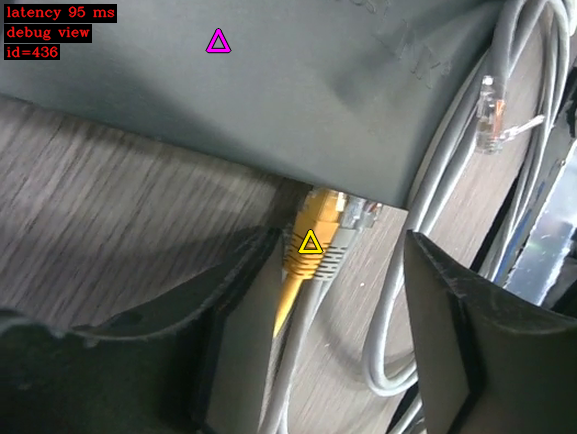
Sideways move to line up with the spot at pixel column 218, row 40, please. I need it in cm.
2.1 to the left
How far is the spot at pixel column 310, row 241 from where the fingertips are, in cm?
1.7
